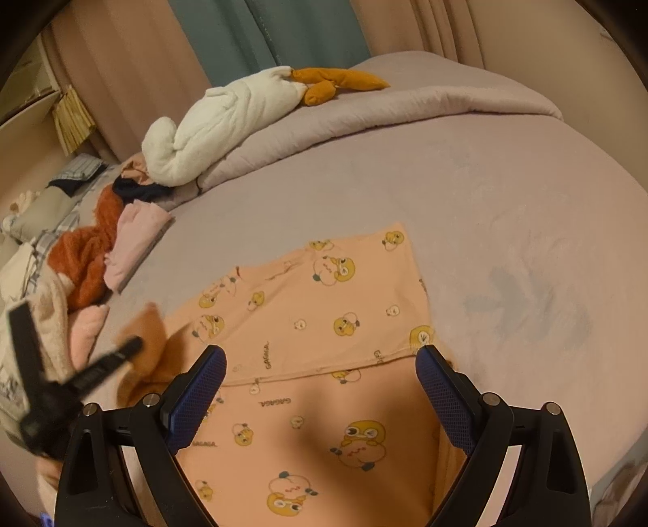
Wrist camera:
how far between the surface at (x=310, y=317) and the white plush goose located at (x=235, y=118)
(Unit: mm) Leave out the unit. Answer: 553
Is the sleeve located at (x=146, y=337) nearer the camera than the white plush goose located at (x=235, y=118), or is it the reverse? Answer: sleeve
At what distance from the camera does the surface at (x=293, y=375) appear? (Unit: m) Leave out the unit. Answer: 0.229
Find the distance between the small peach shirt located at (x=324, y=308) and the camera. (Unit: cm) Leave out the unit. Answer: 26.3
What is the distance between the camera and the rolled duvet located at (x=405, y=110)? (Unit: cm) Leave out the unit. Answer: 45.6
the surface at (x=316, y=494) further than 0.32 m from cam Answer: No.
